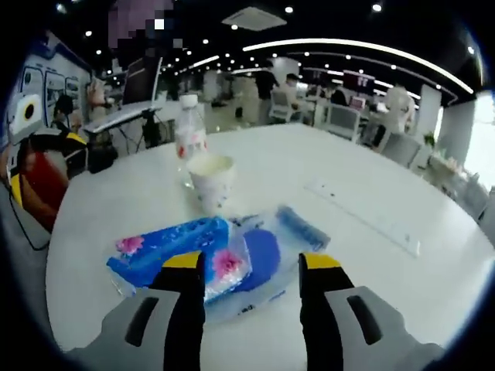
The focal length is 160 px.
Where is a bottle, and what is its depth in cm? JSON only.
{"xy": [189, 123], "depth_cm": 24.8}
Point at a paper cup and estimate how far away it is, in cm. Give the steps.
Pixel: (213, 195)
Opposite edges: (192, 183), (232, 183)
Apparent span = 232 - 192 = 40 px
True span ~ 5.5 cm
Distance from the camera = focal length * true span / apparent span = 160 * 5.5 / 40 = 22.0 cm
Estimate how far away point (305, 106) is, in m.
2.825
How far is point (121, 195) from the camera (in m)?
0.267
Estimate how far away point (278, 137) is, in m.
0.624
